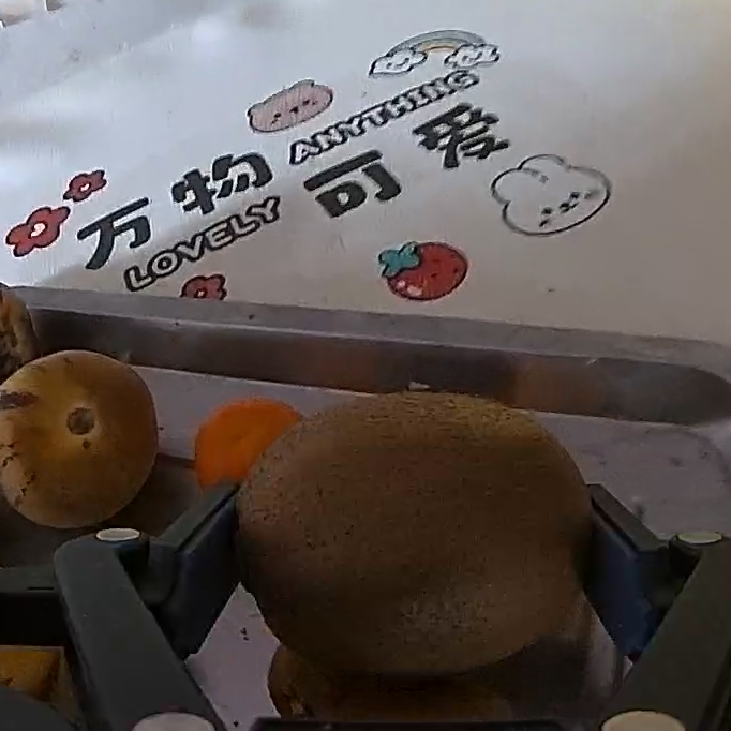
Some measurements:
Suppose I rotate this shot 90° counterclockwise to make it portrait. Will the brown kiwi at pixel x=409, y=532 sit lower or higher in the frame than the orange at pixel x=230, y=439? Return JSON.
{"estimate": "higher"}

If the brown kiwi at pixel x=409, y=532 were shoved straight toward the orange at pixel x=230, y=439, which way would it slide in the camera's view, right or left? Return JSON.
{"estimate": "left"}

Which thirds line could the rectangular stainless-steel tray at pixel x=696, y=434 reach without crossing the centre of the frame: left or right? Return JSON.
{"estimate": "right"}

